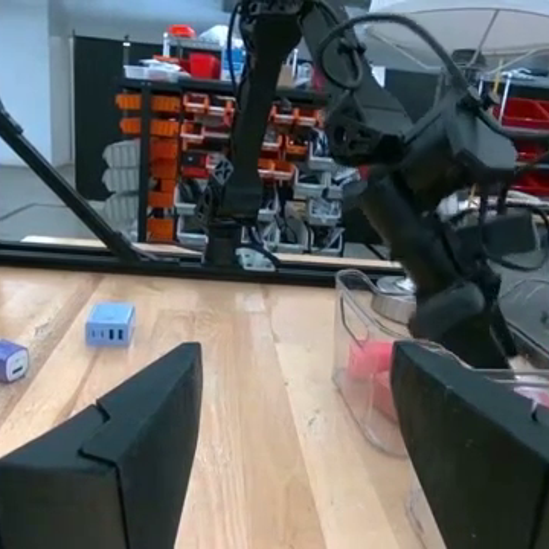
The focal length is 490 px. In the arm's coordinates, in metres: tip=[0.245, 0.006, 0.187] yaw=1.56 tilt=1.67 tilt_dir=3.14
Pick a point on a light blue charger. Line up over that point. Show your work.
Light blue charger: at (112, 321)
Going straight down, the gripper lands: below the picture
Offset right in the picture ~ -0.143 m
Offset up in the picture ~ 0.386 m
Picture right, in the arm's axes = (cos(yaw), sin(yaw)) = (cos(1.56), sin(1.56)) = (0.011, 1.000)
Picture up, in the arm's axes = (-sin(yaw), cos(yaw)) = (-1.000, 0.011)
Move = offset right * picture right + offset up * picture up = -0.143 * (0.011, 1.000) + 0.386 * (-1.000, 0.011) = (-0.388, -0.139) m
New position = tip + move = (0.245, 0.006) + (-0.388, -0.139) = (-0.143, -0.133) m
Distance to move = sqrt((-0.388)**2 + (-0.139)**2) = 0.412 m
Lined up before moving (within 0.02 m)? 0.412 >= 0.02, so no
